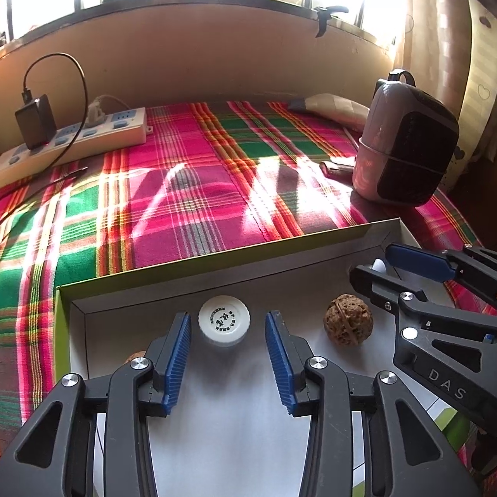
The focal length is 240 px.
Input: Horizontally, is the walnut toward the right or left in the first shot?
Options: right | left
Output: right
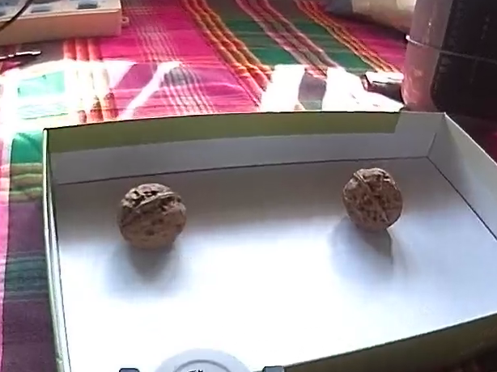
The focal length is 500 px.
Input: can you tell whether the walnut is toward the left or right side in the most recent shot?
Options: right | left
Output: left
